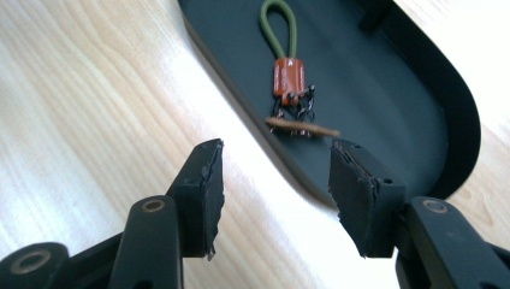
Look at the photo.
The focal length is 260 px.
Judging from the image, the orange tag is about 41 mm long.
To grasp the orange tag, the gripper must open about 24 mm.
